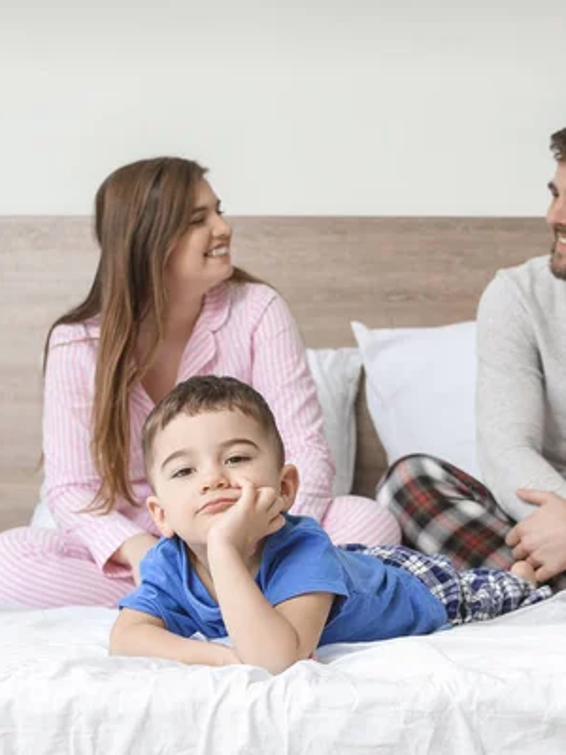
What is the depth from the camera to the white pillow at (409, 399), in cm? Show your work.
Opposite edges: (472, 321), (473, 476)
Physical span across the view ≈ 32.2 cm
Span in the image = √((473 - 472)² + (476 - 321)²) = 155 px
Focal length ≈ 1300 px
Distance = focal length × physical span / span in the image = 1300 × 32.2 / 155 = 270.1 cm
